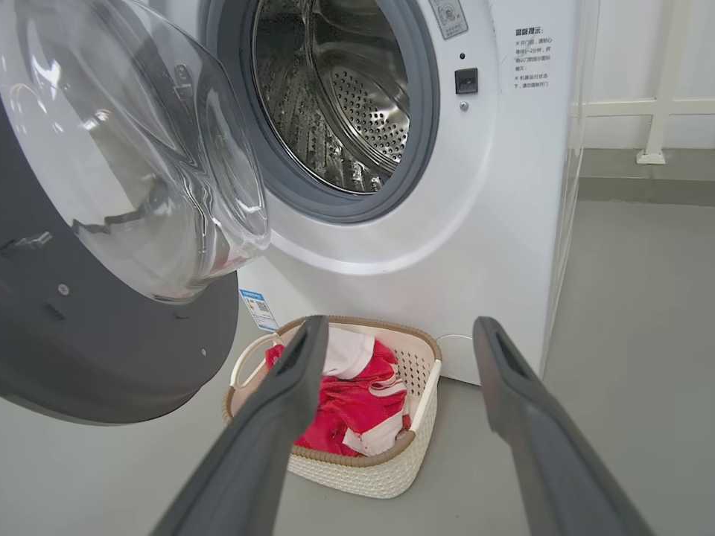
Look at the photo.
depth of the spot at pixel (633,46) 1011 millimetres
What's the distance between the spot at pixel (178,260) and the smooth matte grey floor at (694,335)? 828 millimetres
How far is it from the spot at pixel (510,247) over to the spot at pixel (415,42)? 240 millimetres
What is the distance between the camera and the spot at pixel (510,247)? 424 millimetres
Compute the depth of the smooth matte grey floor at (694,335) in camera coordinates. 601 millimetres
